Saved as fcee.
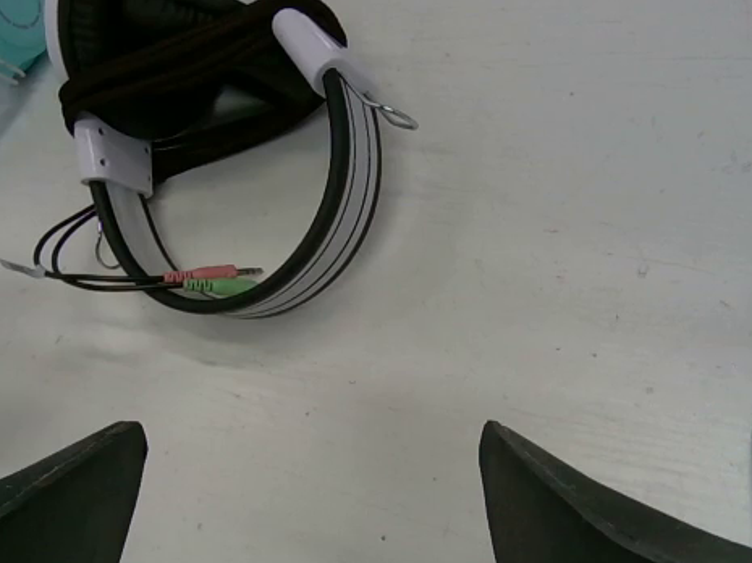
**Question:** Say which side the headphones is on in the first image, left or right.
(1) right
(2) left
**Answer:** 2

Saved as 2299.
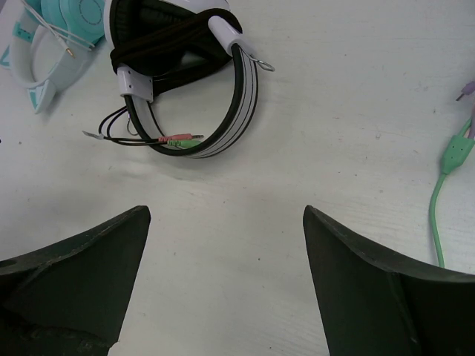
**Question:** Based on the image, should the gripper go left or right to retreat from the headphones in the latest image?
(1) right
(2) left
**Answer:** 1

